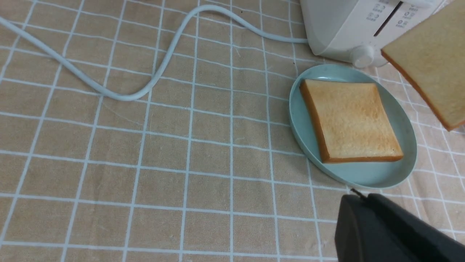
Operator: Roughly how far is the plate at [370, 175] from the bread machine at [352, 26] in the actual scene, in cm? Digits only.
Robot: 18.5
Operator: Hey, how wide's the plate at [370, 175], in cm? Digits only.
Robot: 18.0
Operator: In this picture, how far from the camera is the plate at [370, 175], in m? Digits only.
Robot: 0.399
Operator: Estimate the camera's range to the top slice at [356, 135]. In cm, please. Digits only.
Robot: 40.0
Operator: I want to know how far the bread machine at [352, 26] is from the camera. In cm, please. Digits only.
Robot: 41.1
